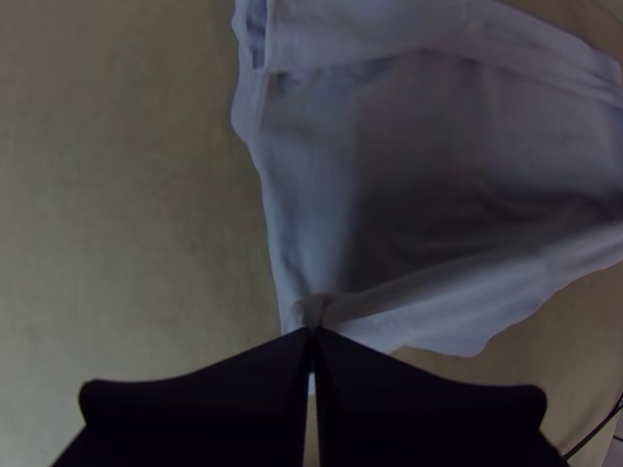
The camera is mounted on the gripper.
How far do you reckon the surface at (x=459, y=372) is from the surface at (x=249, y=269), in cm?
17.8 cm.
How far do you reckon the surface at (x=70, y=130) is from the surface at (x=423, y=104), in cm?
25.2 cm.
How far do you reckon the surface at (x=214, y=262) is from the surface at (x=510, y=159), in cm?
24.9 cm.
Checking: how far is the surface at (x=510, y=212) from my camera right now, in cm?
24.5 cm.
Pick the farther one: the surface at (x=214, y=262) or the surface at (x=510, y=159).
The surface at (x=510, y=159).
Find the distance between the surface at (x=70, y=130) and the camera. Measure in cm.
17.6 cm.
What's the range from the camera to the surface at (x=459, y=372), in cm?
22.8 cm.
